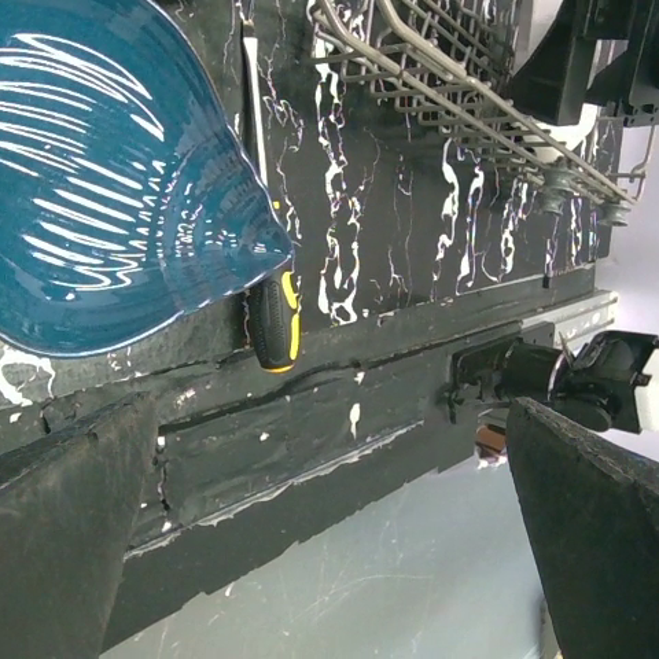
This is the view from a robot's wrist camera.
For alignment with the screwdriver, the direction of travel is left.
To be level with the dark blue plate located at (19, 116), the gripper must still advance 14.4 cm.
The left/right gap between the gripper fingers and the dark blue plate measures 13.0 cm left.
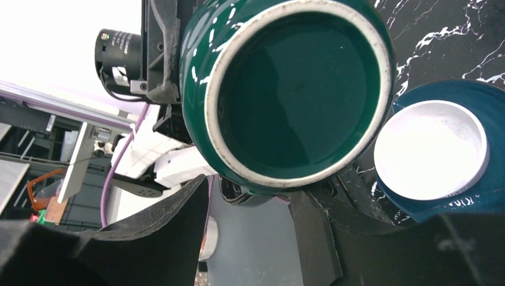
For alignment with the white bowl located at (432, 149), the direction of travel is right.
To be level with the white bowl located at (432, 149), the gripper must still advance 8.7 cm.
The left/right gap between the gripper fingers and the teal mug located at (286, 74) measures 1.3 cm right.
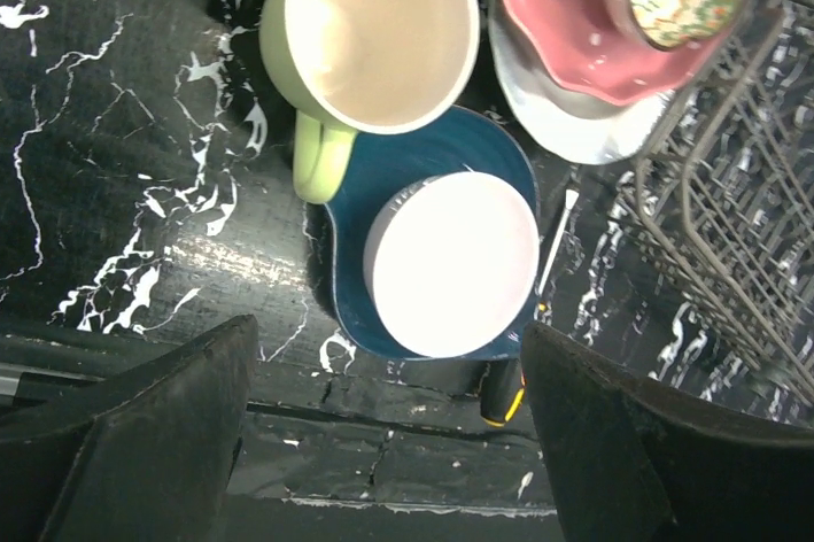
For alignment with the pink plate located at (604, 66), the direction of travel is right.
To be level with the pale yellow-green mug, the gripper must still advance 18.4 cm.
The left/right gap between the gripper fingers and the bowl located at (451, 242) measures 3.5 cm right.
